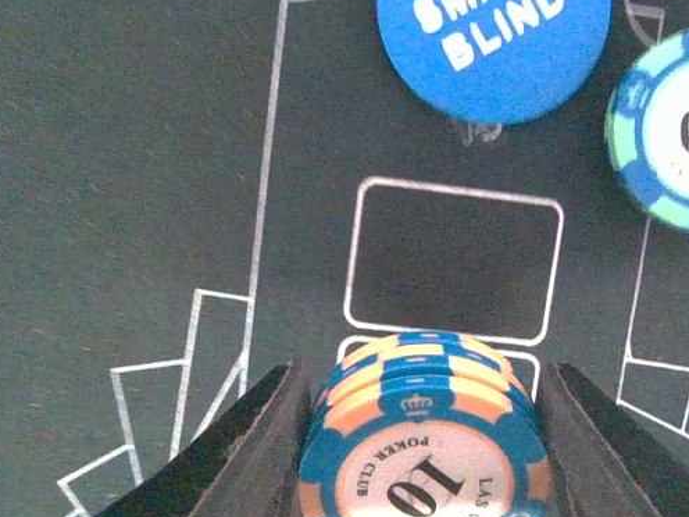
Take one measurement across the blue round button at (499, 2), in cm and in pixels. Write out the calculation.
Physical span ≈ 4.8 cm
Edges: (377, 2), (610, 2)
Span in the image = 610 − 377 = 233 px
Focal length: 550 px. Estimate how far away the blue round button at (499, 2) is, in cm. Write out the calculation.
Distance from the camera = focal length × physical span ÷ span in the image = 550 × 4.8 ÷ 233 = 11.3 cm
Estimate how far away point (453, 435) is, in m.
0.081
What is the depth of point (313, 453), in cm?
8.1
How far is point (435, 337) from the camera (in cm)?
9.2
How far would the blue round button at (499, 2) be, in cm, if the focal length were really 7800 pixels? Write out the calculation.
Distance from the camera = focal length × physical span ÷ span in the image = 7800 × 4.8 ÷ 233 = 160.7 cm
